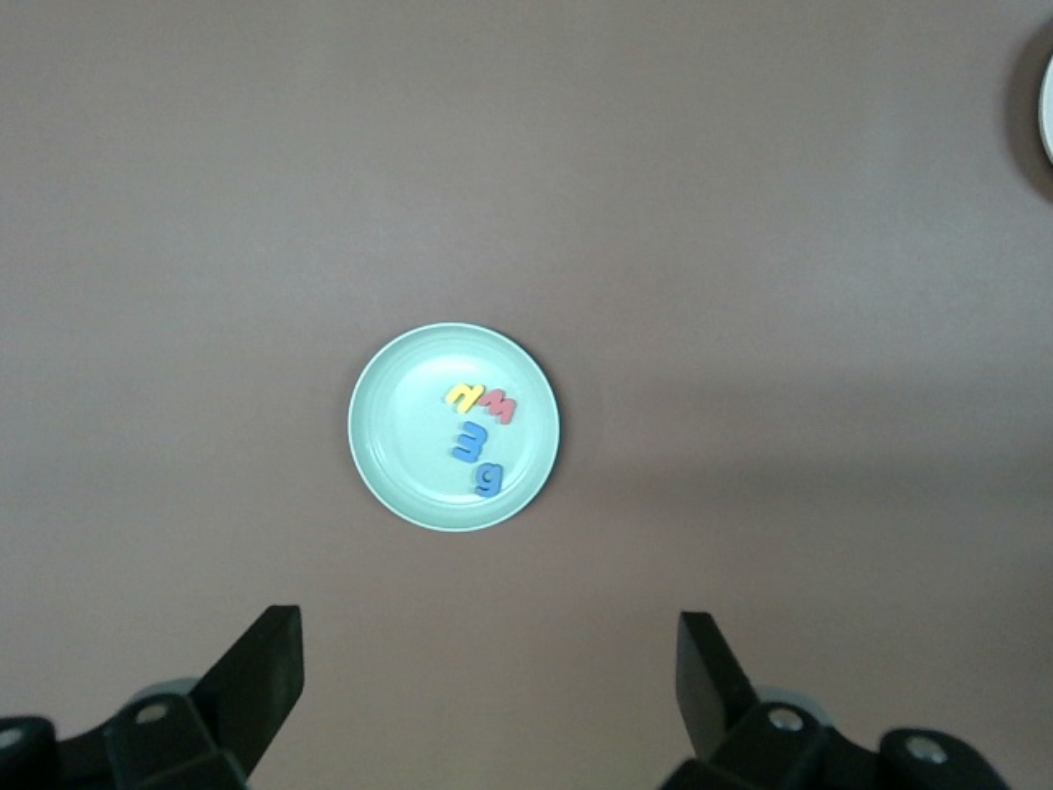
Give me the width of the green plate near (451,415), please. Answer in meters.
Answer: 0.197 meters
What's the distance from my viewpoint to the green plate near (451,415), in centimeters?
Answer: 61.6 centimeters
